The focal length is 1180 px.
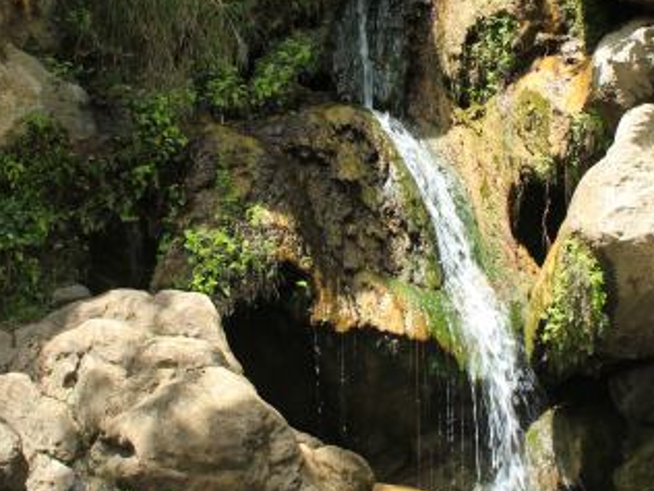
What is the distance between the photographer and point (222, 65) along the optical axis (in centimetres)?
912

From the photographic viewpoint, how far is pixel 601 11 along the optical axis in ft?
30.7

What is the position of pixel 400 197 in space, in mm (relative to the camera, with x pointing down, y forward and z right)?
(-354, 8736, 546)

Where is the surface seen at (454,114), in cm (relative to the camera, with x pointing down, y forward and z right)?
(-108, 970, 106)

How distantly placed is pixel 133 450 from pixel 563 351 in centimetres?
320

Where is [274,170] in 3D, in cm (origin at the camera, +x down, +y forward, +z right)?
(-53, 832, -37)

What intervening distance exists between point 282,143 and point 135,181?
117 cm

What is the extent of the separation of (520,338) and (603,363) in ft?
2.15

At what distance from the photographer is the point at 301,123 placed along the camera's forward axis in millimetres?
8853

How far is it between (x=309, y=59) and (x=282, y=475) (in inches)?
169

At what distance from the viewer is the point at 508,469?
320 inches

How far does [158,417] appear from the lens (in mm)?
6120

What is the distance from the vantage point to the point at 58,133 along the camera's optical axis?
7980 millimetres

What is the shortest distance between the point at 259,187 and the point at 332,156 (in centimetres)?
78

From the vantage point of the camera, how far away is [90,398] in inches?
249

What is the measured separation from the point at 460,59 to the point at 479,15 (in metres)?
0.41

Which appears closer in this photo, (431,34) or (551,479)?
(551,479)

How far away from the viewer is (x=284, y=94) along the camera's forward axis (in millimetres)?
9212

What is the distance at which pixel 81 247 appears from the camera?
26.0ft

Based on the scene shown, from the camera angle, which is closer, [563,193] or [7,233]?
[7,233]
